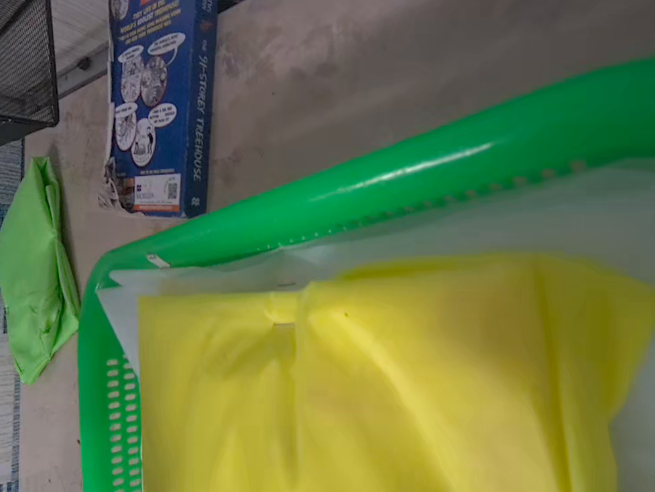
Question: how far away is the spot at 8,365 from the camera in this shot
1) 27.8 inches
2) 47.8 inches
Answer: 1

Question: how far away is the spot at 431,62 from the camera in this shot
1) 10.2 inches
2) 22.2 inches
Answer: 1

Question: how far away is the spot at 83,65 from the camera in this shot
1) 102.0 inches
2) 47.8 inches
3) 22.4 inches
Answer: 3

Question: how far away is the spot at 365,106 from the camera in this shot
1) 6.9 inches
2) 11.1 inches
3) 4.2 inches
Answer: 2

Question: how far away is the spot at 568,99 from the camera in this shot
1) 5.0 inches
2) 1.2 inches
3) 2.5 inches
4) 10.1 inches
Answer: 1

